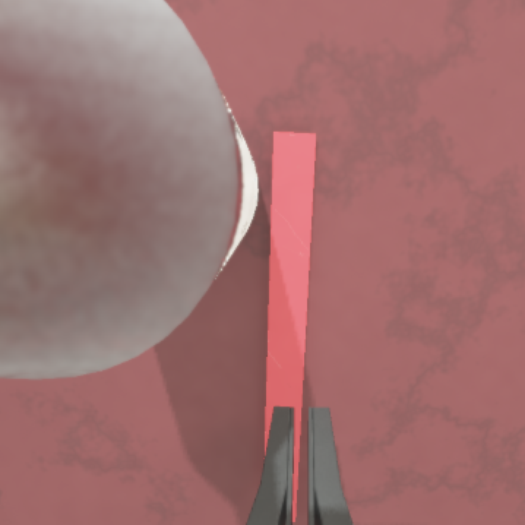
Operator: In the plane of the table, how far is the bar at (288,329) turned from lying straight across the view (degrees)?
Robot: 88
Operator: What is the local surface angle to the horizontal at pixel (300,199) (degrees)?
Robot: 0
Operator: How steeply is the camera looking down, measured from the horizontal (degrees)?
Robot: 81
